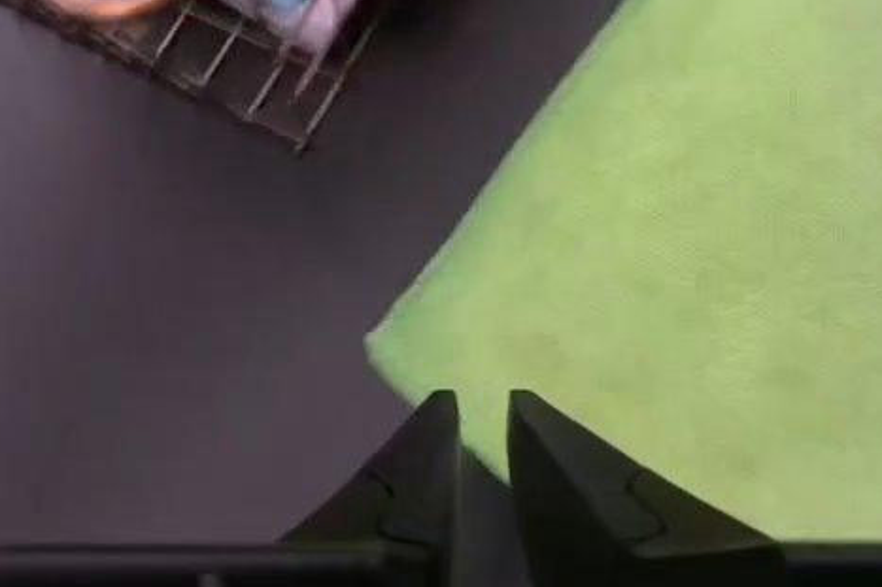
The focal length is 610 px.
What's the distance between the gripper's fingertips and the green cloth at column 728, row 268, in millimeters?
136 mm from the fingertips.
